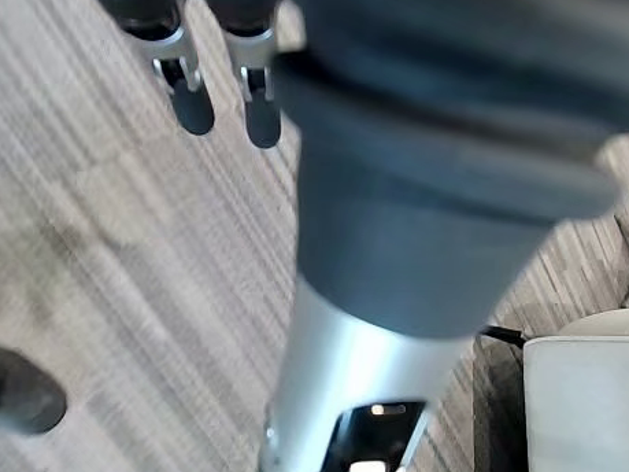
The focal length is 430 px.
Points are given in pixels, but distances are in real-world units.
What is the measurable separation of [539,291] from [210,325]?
91.3 centimetres

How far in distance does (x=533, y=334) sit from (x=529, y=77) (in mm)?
1209

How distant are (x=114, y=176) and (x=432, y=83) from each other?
582mm

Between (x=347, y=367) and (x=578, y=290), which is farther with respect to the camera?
(x=578, y=290)

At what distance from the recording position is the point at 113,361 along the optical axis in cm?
54.0

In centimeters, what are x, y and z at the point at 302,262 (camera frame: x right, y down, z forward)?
(-0.3, 0.7, 10.9)

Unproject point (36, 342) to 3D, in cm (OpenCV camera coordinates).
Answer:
(-33.1, 12.7, 49.8)

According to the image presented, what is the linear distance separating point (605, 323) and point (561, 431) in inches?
8.68

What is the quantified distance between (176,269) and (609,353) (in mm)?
713

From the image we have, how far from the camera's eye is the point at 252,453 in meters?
0.631

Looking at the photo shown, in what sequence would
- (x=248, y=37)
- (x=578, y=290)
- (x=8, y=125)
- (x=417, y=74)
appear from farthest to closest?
(x=578, y=290) → (x=8, y=125) → (x=248, y=37) → (x=417, y=74)

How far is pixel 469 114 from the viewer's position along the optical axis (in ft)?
0.210

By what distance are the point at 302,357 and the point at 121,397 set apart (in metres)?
0.519

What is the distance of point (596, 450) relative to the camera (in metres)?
0.705

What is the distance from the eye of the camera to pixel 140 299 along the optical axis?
1.863 feet

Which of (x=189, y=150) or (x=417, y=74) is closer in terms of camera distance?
(x=417, y=74)

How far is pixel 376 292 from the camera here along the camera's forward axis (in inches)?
3.55

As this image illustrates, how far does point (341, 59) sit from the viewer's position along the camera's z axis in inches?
2.62

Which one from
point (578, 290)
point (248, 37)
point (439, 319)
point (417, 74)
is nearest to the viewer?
point (417, 74)

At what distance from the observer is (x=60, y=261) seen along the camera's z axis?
1.715ft

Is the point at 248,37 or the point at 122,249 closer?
the point at 248,37

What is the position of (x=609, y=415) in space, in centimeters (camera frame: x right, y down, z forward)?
(48.5, 29.6, 70.3)

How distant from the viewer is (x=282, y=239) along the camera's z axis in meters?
0.706
